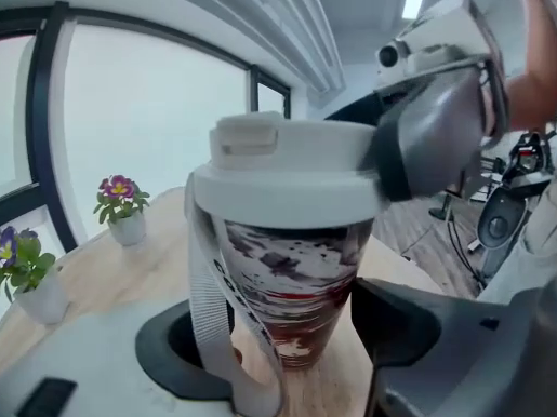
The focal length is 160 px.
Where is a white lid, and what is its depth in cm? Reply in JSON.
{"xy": [276, 163], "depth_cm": 5.0}
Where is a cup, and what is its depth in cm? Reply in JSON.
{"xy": [294, 274], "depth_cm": 6.2}
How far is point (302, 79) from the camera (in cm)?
190.1
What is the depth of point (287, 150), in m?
0.049
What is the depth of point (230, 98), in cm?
131.6
